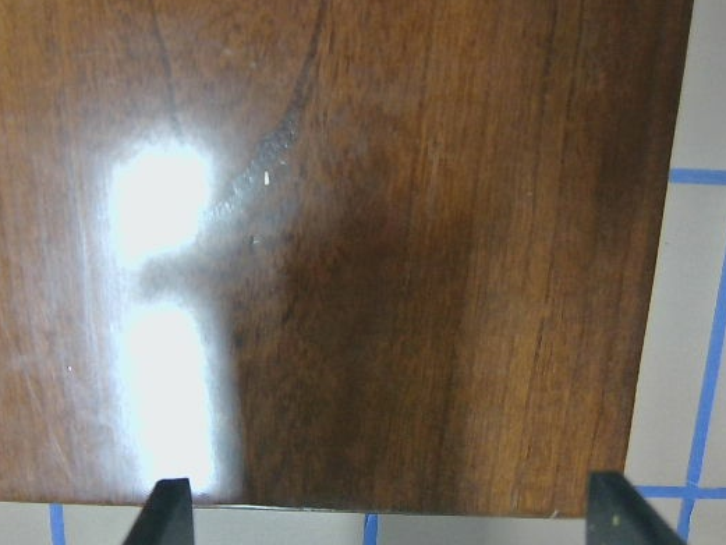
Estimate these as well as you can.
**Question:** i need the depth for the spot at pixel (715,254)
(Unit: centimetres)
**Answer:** The spot at pixel (715,254) lies at roughly 45.7 centimetres from the camera.

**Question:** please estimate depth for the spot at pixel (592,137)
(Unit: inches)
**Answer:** The camera is separated from the spot at pixel (592,137) by 8.7 inches.

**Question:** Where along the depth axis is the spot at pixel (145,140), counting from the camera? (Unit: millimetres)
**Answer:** Seen from the camera, the spot at pixel (145,140) lies at a depth of 216 millimetres.

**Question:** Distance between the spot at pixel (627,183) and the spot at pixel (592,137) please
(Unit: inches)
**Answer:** A straight line from the spot at pixel (627,183) to the spot at pixel (592,137) would be 0.8 inches long.

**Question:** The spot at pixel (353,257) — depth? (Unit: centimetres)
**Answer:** Along the camera's viewing axis, the spot at pixel (353,257) is 22.9 centimetres out.

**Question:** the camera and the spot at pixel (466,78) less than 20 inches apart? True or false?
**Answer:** true

